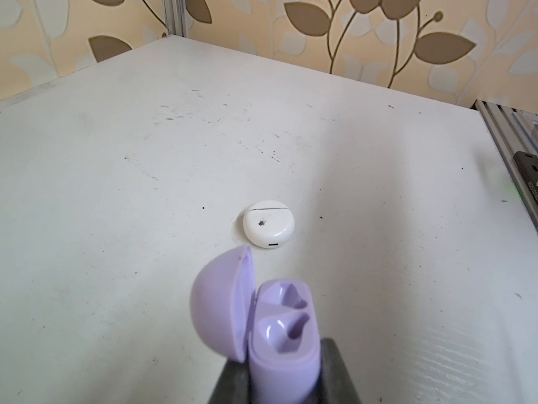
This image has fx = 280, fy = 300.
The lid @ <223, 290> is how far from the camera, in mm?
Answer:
85 millimeters.
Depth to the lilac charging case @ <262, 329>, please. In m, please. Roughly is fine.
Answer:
0.08 meters.
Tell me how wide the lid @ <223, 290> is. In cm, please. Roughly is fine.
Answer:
2 centimeters.
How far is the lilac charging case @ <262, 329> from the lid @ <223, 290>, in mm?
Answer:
16 millimeters.
